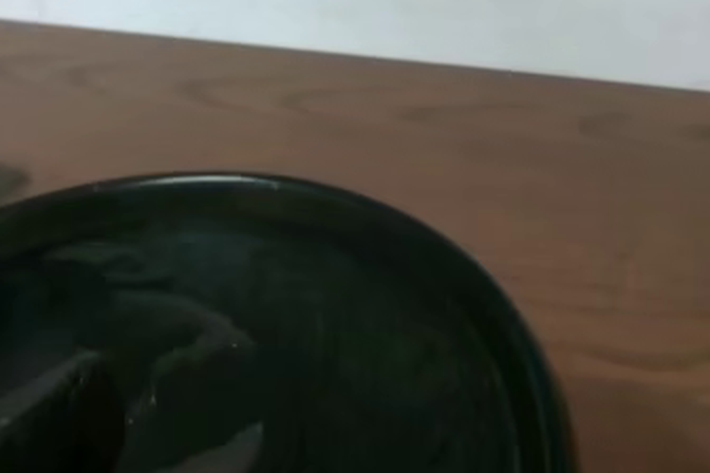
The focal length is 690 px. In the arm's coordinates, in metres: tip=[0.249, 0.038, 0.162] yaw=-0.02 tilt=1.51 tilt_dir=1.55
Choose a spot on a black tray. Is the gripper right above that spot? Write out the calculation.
Black tray: pixel (381, 364)
Spot straight below the gripper: below the image
Error right in the image: about -0.022 m
Error up in the image: about 0.160 m
Image right, in the arm's axes = (cos(yaw), sin(yaw)) = (cos(-0.02), sin(-0.02)) = (1.000, -0.020)
Image up, in the arm's axes = (-sin(yaw), cos(yaw)) = (0.020, 1.000)
Move = error right * image right + error up * image up = -0.022 * (1.000, -0.020) + 0.160 * (0.020, 1.000) = (-0.019, 0.160) m
Target = tip + move = (0.249, 0.038) + (-0.019, 0.160) = (0.230, 0.198) m
Length of the move = sqrt((-0.019)^2 + 0.160^2) = 0.161 m
Lined up (within 0.02 m)? 0.161 >= 0.02, so no
